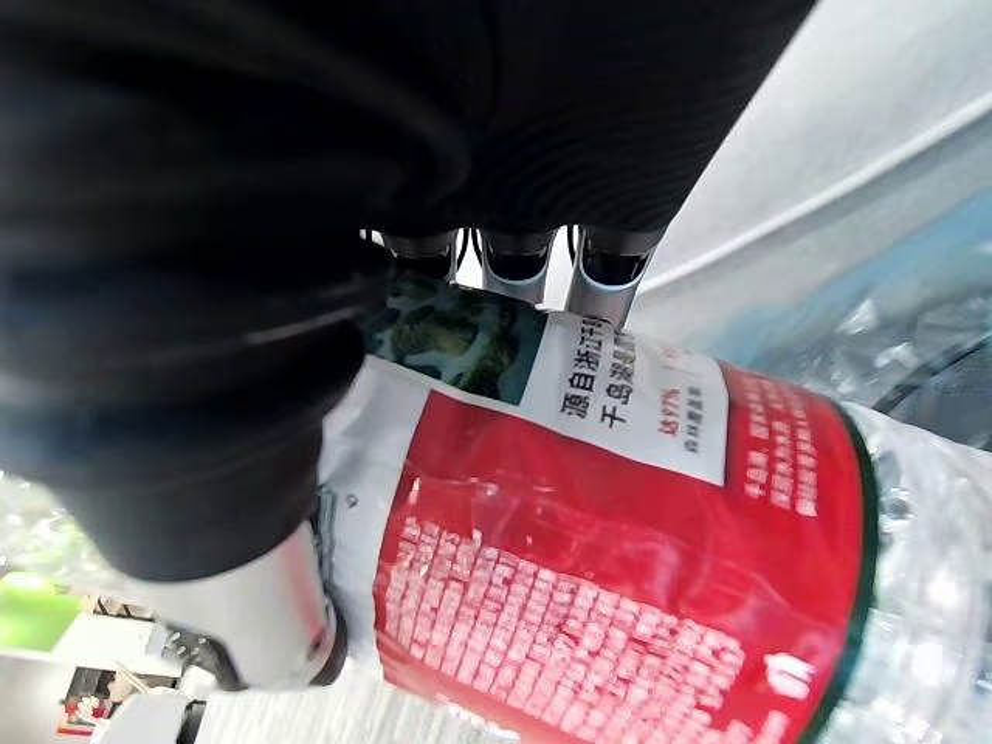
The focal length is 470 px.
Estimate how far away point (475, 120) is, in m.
0.053
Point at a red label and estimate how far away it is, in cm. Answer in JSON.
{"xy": [577, 592], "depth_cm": 8.4}
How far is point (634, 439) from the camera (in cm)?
9.3
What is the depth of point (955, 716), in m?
0.079
